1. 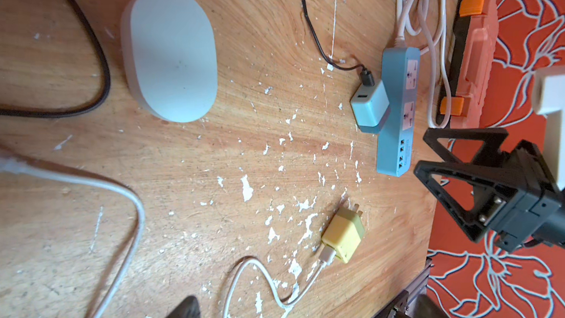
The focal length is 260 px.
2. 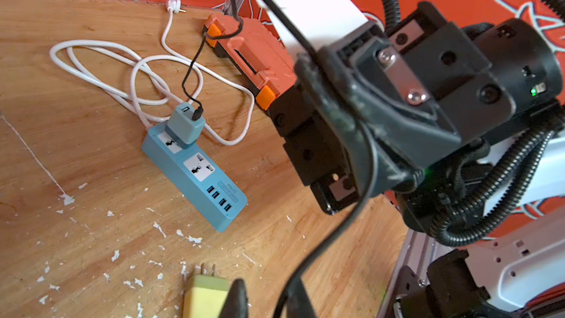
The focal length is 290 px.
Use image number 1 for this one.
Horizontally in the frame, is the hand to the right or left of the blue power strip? left
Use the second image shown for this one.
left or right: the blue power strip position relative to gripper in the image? left
